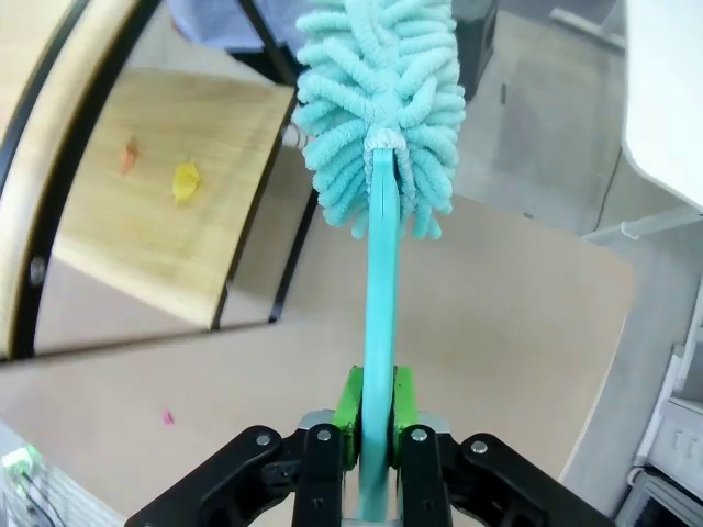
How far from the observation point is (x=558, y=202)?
4.000 feet

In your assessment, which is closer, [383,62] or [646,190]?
[383,62]

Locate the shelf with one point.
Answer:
[144, 243]

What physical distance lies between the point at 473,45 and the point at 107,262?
3.382 feet

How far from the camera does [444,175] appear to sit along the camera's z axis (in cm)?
13.8

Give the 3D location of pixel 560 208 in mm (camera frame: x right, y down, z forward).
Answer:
(721, -221, 1217)

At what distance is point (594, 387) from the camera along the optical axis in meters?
0.391

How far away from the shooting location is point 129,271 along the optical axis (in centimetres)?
29.0

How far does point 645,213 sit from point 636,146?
3.455 feet

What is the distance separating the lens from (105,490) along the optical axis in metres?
0.461

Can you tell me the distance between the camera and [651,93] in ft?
1.329

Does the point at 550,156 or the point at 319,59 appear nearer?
the point at 319,59

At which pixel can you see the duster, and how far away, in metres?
(379, 99), 0.121 metres

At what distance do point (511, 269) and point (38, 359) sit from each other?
421 mm

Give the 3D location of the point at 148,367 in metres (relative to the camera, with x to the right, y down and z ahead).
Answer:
(-0.261, 0.122, 0.457)

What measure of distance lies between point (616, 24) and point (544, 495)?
1.870 metres

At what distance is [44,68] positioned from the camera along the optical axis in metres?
0.088

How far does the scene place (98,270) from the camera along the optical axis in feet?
0.966

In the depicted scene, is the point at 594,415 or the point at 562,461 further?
the point at 594,415
